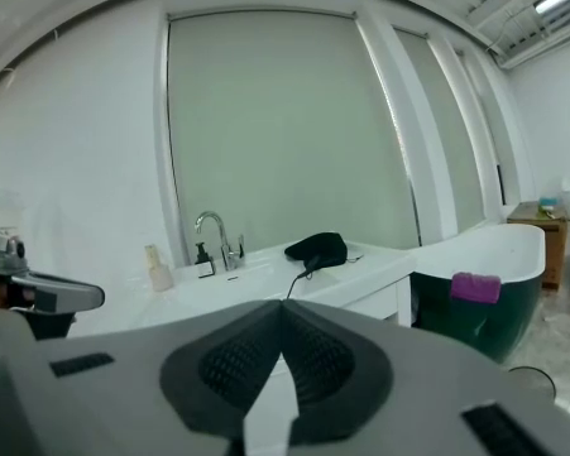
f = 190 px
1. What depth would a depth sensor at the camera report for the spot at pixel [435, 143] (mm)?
about 1066 mm
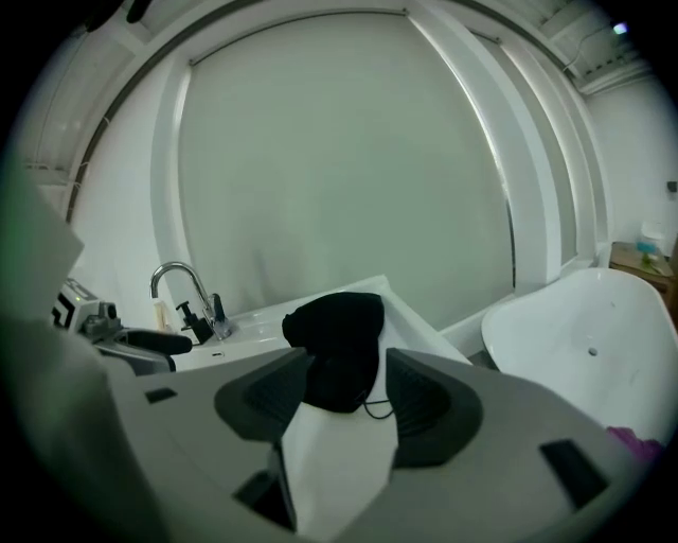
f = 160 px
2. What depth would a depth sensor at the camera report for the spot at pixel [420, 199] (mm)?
about 544 mm
